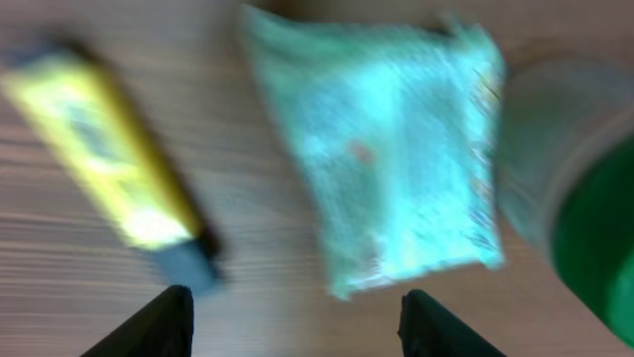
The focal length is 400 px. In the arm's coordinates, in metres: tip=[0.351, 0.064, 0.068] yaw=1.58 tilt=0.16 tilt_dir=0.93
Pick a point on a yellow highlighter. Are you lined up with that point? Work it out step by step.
Yellow highlighter: pixel (62, 90)
Spot straight below the gripper: (278, 156)
Offset right in the image ≈ -0.072 m
Offset up in the image ≈ 0.033 m
Image right, in the arm's axes = (cos(yaw), sin(yaw)) = (cos(1.58), sin(1.58)) = (-0.009, 1.000)
Image up, in the arm's axes = (-sin(yaw), cos(yaw)) = (-1.000, -0.009)
Move = offset right · image right + offset up · image up = -0.072 · (-0.009, 1.000) + 0.033 · (-1.000, -0.009) = (-0.032, -0.072) m
Goal = tip + move = (0.351, 0.064) + (-0.032, -0.072) = (0.319, -0.008) m
Distance to move = √((-0.032)² + (-0.072)²) = 0.079 m
Lined up (within 0.02 m)? 0.079 ≥ 0.02, so no
